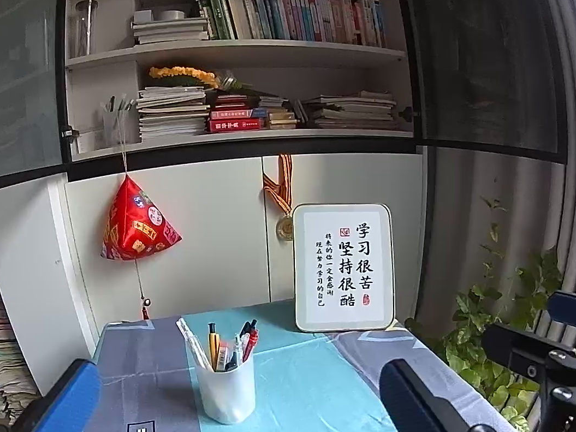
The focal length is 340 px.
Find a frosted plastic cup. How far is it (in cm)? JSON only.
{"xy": [229, 393], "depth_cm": 39.0}
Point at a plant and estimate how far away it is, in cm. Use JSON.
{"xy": [508, 391], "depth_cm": 57.0}
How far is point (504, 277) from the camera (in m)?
0.680
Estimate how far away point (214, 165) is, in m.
0.816
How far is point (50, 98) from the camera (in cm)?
65.8
